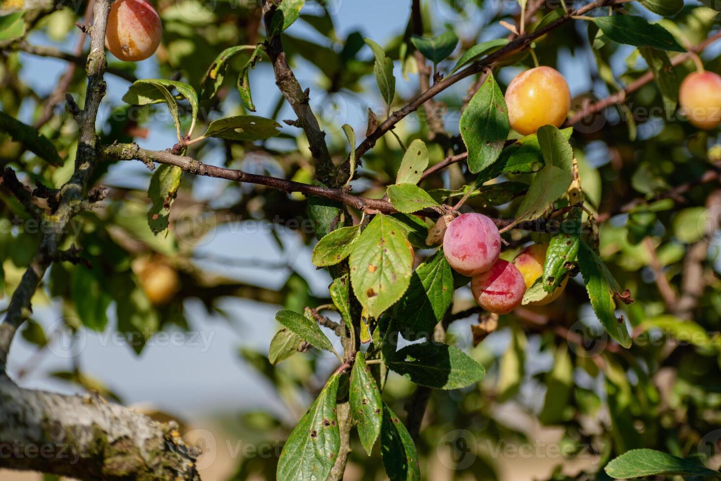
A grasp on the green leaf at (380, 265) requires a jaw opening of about 1in.
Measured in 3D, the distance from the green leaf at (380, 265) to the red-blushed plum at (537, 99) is 5in.
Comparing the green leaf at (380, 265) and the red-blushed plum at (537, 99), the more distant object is the red-blushed plum.
